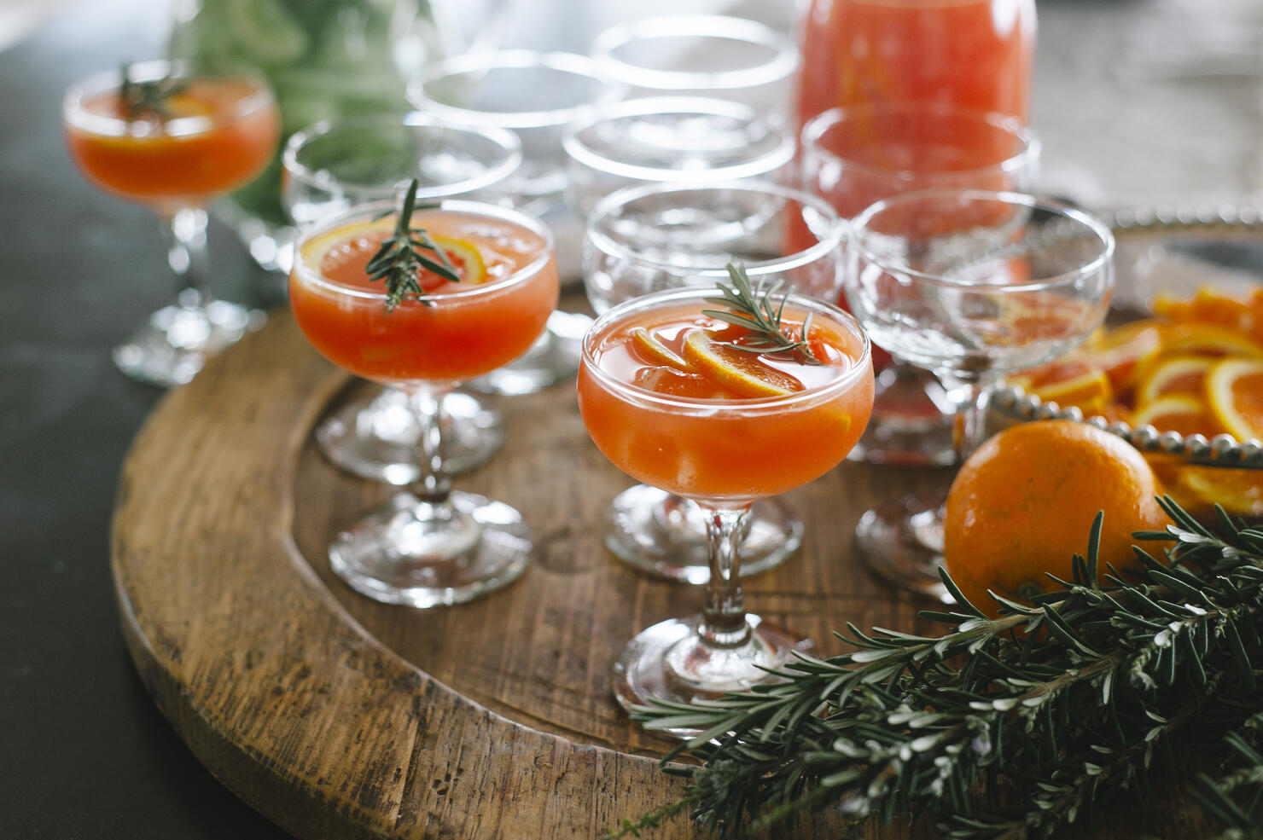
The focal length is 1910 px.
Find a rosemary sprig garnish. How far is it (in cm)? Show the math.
Pixel: (408, 256)
Edges: (397, 305), (413, 178)
Apparent span = √((413 − 397)² + (305 − 178)²) = 128 px
Physical span ≈ 4.4 cm
Depth = focal length × physical span ÷ apparent span = 1910 × 4.4 ÷ 128 = 65.7 cm
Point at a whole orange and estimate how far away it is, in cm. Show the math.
Pixel: (1044, 508)
Edges: (944, 554), (1146, 463)
Apparent span = √((1146 − 944)² + (554 − 463)²) = 222 px
Physical span ≈ 7.3 cm
Depth = focal length × physical span ÷ apparent span = 1910 × 7.3 ÷ 222 = 62.8 cm
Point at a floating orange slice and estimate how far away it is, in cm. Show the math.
Pixel: (427, 280)
Edges: (307, 241), (485, 263)
Apparent span = √((485 − 307)² + (263 − 241)²) = 179 px
Physical span ≈ 6.5 cm
Depth = focal length × physical span ÷ apparent span = 1910 × 6.5 ÷ 179 = 69.4 cm
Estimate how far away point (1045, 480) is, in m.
0.631
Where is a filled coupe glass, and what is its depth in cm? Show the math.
Pixel: (718, 452)
Edges: (689, 732), (738, 270)
Apparent span = √((738 − 689)² + (732 − 270)²) = 465 px
Physical span ≈ 14.8 cm
Depth = focal length × physical span ÷ apparent span = 1910 × 14.8 ÷ 465 = 60.8 cm
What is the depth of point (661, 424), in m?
0.589
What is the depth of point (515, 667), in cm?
65.2
